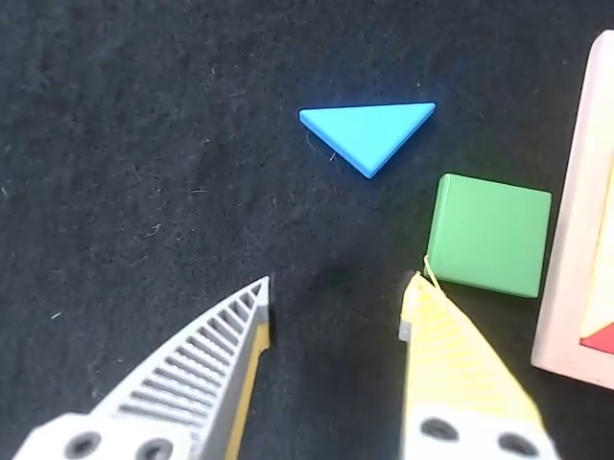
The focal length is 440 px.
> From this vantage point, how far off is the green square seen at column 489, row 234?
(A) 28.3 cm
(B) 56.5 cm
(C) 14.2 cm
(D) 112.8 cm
C
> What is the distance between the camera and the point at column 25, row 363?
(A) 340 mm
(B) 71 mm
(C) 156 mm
C
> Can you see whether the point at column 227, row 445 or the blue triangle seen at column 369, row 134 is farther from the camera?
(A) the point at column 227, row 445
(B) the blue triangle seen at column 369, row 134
B
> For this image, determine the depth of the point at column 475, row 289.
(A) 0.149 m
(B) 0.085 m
A
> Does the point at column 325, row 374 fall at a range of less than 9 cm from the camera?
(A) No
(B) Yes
A
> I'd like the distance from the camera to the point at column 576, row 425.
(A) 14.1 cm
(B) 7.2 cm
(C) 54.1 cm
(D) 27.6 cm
A
